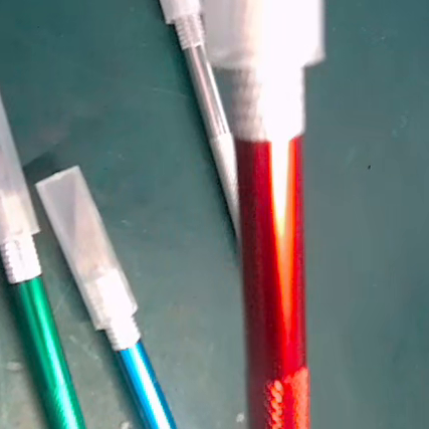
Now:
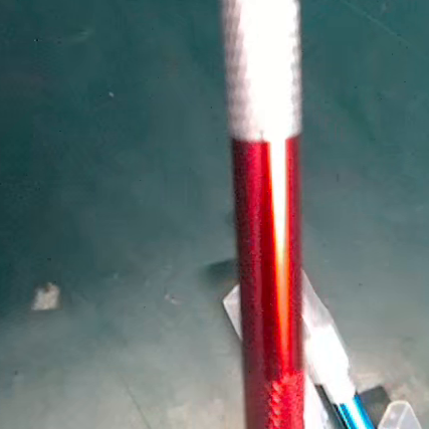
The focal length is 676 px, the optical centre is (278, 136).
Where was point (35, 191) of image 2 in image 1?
out of view
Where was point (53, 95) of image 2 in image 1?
out of view
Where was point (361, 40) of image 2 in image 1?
out of view
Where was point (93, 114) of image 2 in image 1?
out of view
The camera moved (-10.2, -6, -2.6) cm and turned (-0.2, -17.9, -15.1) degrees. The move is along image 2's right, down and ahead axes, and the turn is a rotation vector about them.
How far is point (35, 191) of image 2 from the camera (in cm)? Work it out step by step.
In image 1: out of view, so can't triangulate
Depth by eye ≈ 15.6 cm
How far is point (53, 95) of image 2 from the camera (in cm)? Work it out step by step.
In image 1: out of view, so can't triangulate
Depth by eye ≈ 15.7 cm
